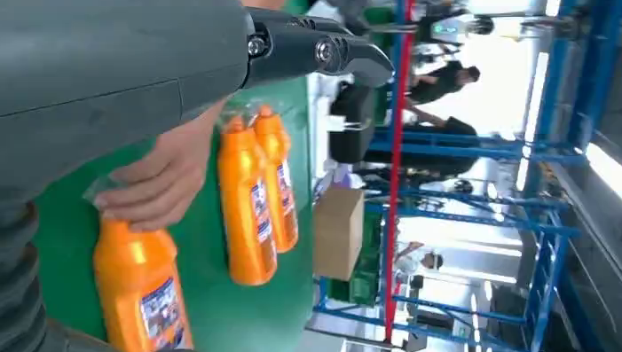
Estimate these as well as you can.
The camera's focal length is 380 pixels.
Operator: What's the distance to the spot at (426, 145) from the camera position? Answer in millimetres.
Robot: 2226 mm
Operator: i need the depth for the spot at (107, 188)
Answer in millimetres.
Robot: 339 mm
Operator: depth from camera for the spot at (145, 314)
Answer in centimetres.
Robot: 36 cm
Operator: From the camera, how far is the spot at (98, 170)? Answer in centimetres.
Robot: 36 cm
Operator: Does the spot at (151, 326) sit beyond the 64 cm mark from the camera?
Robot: no
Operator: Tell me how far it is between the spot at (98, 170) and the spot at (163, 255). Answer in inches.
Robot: 4 in
